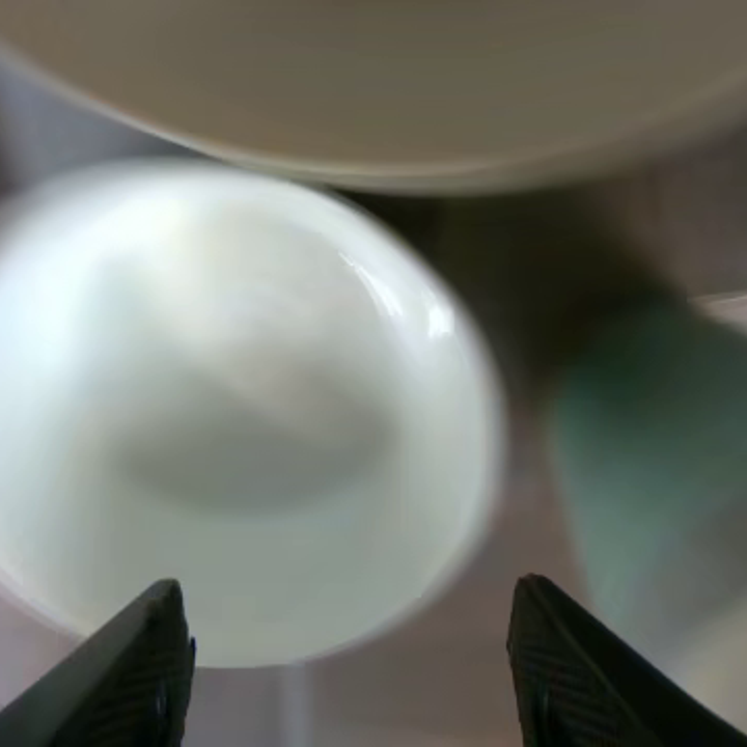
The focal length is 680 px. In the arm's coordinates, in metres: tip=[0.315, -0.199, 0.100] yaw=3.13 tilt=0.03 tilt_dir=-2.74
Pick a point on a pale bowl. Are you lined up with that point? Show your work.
Pale bowl: pixel (202, 405)
Spot straight below the gripper: (345, 329)
Gap right in the image ≈ -0.044 m
Gap up in the image ≈ -0.025 m
Image right, in the arm's axes = (cos(yaw), sin(yaw)) = (cos(3.13), sin(3.13)) = (-1.000, 0.012)
Image up, in the arm's axes = (-sin(yaw), cos(yaw)) = (-0.012, -1.000)
Move = gap right · image right + gap up · image up = -0.044 · (-1.000, 0.012) + (-0.025) · (-0.012, -1.000) = (0.044, 0.024) m
Target = tip + move = (0.315, -0.199) + (0.044, 0.024) = (0.359, -0.175) m
Length of the move = √(0.044² + 0.024²) = 0.050 m
Lined up (within 0.02 m)? 0.050 ≥ 0.02, so no
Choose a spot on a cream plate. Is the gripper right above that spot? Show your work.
Cream plate: pixel (418, 73)
Spot straight below the gripper: (345, 329)
Gap right in the image ≈ 0.017 m
Gap up in the image ≈ 0.068 m
Image right, in the arm's axes = (cos(yaw), sin(yaw)) = (cos(3.13), sin(3.13)) = (-1.000, 0.012)
Image up, in the arm's axes = (-sin(yaw), cos(yaw)) = (-0.012, -1.000)
Move = gap right · image right + gap up · image up = 0.017 · (-1.000, 0.012) + 0.068 · (-0.012, -1.000) = (-0.018, -0.068) m
Target = tip + move = (0.315, -0.199) + (-0.018, -0.068) = (0.297, -0.267) m
Length of the move = √((-0.018)² + (-0.068)²) = 0.070 m
Lined up (within 0.02 m)? 0.070 ≥ 0.02, so no
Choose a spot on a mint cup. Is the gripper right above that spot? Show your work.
Mint cup: pixel (729, 499)
Spot straight below the gripper: (345, 329)
Gap right in the image ≈ 0.059 m
Gap up in the image ≈ 0.011 m (as if seen from straight overhead; perspective puts the point's pixel below the landing spot)
Image right, in the arm's axes = (cos(yaw), sin(yaw)) = (cos(3.13), sin(3.13)) = (-1.000, 0.012)
Image up, in the arm's axes = (-sin(yaw), cos(yaw)) = (-0.012, -1.000)
Move = gap right · image right + gap up · image up = 0.059 · (-1.000, 0.012) + 0.011 · (-0.012, -1.000) = (-0.059, -0.010) m
Target = tip + move = (0.315, -0.199) + (-0.059, -0.010) = (0.256, -0.209) m
Length of the move = √((-0.059)² + (-0.010)²) = 0.060 m
Lined up (within 0.02 m)? 0.060 ≥ 0.02, so no
